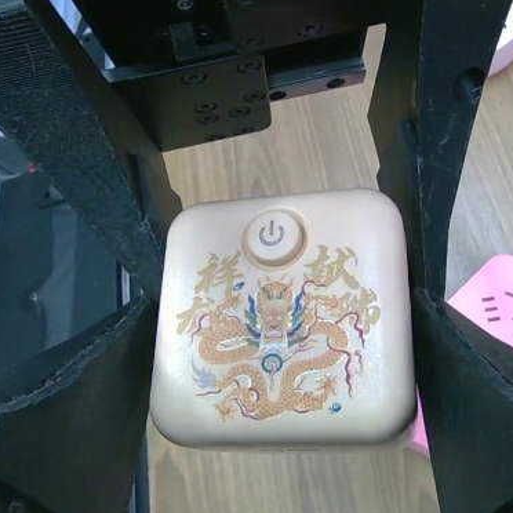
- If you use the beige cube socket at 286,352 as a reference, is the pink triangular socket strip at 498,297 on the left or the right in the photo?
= right
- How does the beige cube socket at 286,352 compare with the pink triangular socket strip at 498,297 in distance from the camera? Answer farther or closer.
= closer
